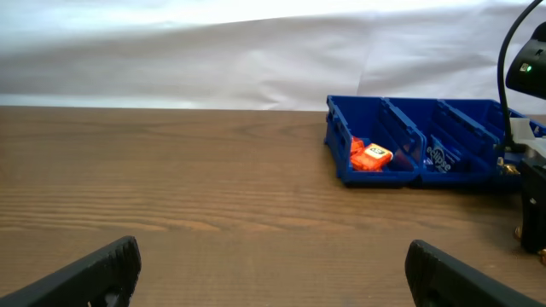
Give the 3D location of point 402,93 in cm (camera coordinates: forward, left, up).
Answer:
(60.7, -29.8, 13.4)

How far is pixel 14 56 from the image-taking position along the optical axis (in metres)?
0.55

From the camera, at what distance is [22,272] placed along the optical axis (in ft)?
0.89

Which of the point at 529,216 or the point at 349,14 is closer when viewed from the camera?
the point at 529,216

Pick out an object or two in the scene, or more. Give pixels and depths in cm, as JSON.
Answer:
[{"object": "orange candies", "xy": [370, 155], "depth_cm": 40.6}, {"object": "tray", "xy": [374, 174], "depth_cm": 37.7}]

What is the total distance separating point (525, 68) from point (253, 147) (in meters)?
0.36

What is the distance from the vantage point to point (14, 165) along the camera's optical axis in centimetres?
42.2

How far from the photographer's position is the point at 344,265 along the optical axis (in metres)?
0.29

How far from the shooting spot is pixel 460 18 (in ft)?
1.72

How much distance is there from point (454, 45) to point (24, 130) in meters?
0.85

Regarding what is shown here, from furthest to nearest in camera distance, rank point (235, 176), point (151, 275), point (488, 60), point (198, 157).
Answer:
point (488, 60)
point (198, 157)
point (235, 176)
point (151, 275)

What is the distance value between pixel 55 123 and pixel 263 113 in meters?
0.42

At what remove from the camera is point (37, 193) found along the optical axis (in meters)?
0.37

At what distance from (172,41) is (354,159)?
41.2 centimetres

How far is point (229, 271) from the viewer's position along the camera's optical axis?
278 mm

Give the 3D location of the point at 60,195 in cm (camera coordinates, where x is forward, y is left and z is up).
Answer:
(36.6, 27.5, -5.5)

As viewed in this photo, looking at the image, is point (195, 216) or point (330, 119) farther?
point (330, 119)

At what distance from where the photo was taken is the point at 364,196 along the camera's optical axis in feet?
1.25
